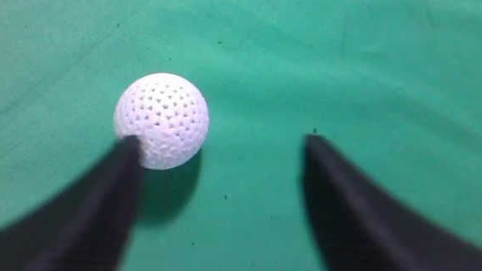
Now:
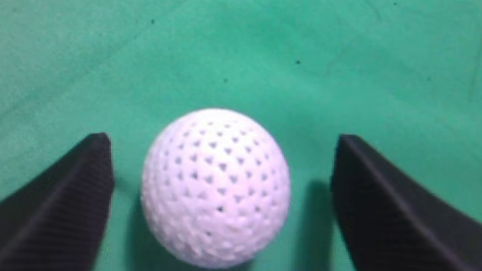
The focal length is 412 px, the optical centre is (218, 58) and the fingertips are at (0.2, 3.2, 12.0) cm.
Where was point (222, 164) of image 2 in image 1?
[158, 99]
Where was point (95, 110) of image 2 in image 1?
[84, 86]
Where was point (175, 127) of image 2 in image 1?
[132, 85]
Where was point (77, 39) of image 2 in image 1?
[68, 42]
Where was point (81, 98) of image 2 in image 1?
[74, 80]
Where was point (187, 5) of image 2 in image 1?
[140, 12]
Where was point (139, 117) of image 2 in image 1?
[114, 88]
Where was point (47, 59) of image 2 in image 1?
[49, 56]
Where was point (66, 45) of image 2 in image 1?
[61, 46]
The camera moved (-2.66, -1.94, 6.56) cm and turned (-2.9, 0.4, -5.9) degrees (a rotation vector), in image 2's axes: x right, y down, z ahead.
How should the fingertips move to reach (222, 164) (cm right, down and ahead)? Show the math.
Same point in image 1: (158, 99)
Lens distortion: small
Without the rotation = (158, 99) rotated by (2.9, -0.4, 5.9) degrees = (152, 72)
Parallax in y = 72 - 164 = -92 px
Pixels from centre = 72 - 58 = 14 px
Depth = (focal length · move down - pixels from centre · move ahead) / parallax = (412 · (-1.94) - 14 · 6.56) / (-92) = (-799.28 - 91.84) / (-92) = -891.12 / (-92) = 9.7 cm
Right of the camera = (x - centre x) · depth / focal length = (222 - 218) · 9.7 / 412 = 0.1 cm
Down from the camera = (y - centre y) · depth / focal length = (164 - 58) · 9.7 / 412 = 2.5 cm
Offset = (right, down, depth) - fingertips = (0.1, 2.5, 9.7) - (0.2, 3.2, 12.0) = (-0.1, -0.7, -2.3) cm
Is that point where the fingertips would close? maybe
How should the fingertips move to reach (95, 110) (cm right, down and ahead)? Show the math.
Same point in image 1: (84, 86)
Lens distortion: small
Without the rotation = (84, 86) rotated by (2.9, -0.4, 5.9) degrees = (80, 51)
Parallax in y = 51 - 110 = -59 px
Pixels from centre = 51 - 58 = -7 px
Depth = (focal length · move down - pixels from centre · move ahead) / parallax = (412 · (-1.94) - (-7) · 6.56) / (-59) = (-799.28 - (-45.92)) / (-59) = -753.36 / (-59) = 12.8 cm
Right of the camera = (x - centre x) · depth / focal length = (95 - 218) · 12.8 / 412 = -3.8 cm
Down from the camera = (y - centre y) · depth / focal length = (110 - 58) · 12.8 / 412 = 1.6 cm
Offset = (right, down, depth) - fingertips = (-3.8, 1.6, 12.8) - (0.2, 3.2, 12.0) = (-4.0, -1.6, 0.8) cm
Is that point where the fingertips would close? maybe
